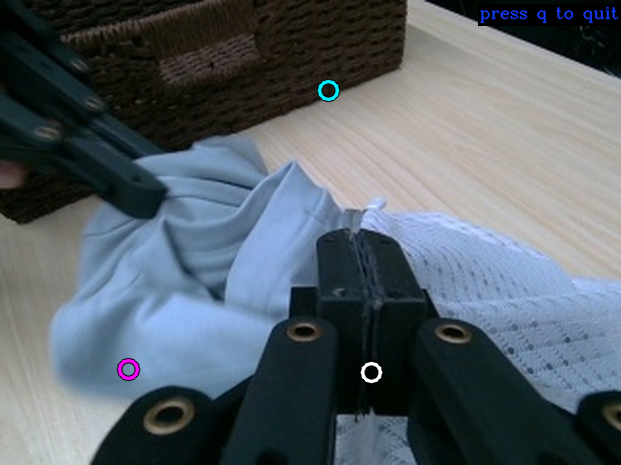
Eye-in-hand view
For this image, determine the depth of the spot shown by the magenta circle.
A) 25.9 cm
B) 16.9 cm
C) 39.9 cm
B) 16.9 cm
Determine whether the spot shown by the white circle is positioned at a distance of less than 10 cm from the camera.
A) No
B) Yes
B) Yes
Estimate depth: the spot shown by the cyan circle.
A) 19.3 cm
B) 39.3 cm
B) 39.3 cm
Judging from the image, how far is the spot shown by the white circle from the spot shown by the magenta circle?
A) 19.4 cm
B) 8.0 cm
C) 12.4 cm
C) 12.4 cm
